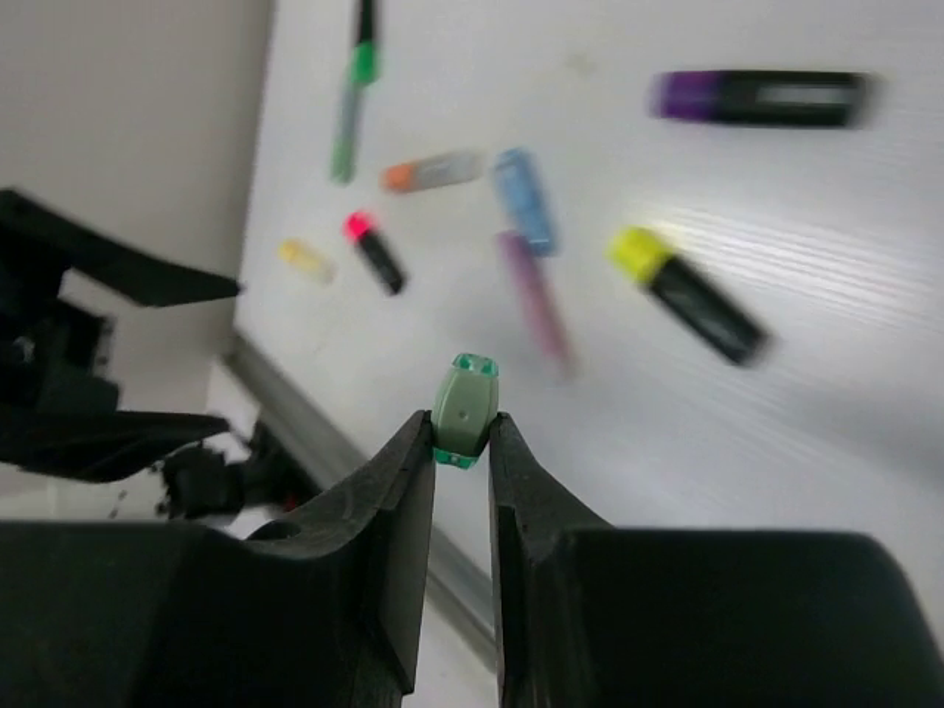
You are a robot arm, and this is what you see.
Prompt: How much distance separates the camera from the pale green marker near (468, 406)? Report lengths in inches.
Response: It's roughly 5.4 in from the lens.

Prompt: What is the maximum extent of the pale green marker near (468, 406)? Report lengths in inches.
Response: It's 1.1 in long.

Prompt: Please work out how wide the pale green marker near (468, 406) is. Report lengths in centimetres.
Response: 1.5 cm or so.

